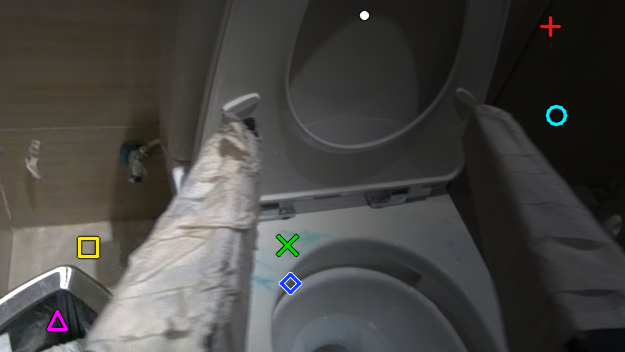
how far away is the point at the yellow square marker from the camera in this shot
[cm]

110 cm.

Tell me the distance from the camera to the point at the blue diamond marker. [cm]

66 cm.

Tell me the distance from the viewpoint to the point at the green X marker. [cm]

66 cm.

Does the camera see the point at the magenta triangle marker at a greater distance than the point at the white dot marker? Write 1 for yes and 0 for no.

1

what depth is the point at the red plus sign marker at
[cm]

103 cm.

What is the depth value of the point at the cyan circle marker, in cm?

119 cm.

